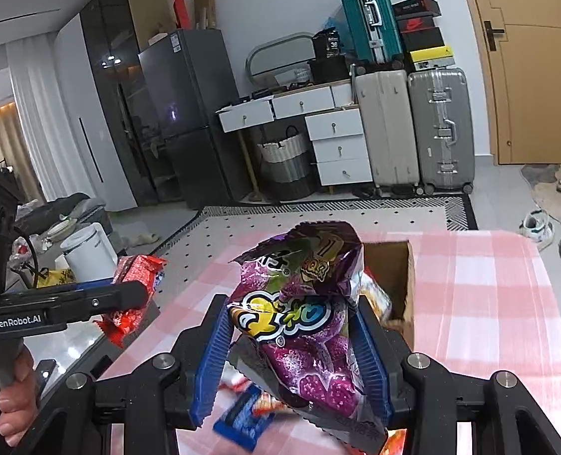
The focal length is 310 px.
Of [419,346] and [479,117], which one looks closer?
[419,346]

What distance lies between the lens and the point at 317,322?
0.109 metres

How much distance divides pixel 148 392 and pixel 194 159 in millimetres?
2955

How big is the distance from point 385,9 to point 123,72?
2746mm

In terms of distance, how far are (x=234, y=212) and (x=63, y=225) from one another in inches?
61.87

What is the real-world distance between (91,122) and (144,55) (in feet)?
4.753

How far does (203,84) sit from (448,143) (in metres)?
2.072

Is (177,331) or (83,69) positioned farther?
(83,69)

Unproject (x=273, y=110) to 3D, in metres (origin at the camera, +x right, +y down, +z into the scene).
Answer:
(-0.056, -0.919, 2.286)

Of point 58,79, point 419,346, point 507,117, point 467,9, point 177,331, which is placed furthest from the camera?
point 58,79

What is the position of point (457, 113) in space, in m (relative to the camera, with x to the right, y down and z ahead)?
(1.175, -0.760, 1.693)

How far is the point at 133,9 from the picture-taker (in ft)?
7.679

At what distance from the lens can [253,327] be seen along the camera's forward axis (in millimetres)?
111

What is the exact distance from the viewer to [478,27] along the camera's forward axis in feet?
5.515

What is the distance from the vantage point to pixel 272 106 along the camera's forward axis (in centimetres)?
227.3

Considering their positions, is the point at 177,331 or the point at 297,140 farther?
the point at 297,140

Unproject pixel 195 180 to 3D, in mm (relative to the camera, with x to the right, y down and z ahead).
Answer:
(-849, -471, 2956)

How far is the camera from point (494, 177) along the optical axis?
6.561 feet

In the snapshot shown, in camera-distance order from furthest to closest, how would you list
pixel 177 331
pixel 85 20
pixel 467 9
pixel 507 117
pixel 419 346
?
pixel 85 20, pixel 507 117, pixel 467 9, pixel 177 331, pixel 419 346

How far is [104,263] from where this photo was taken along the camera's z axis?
984mm

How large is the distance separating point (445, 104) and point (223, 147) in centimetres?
189.3

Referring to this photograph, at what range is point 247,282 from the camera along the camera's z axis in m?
0.124

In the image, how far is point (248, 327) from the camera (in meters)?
0.111
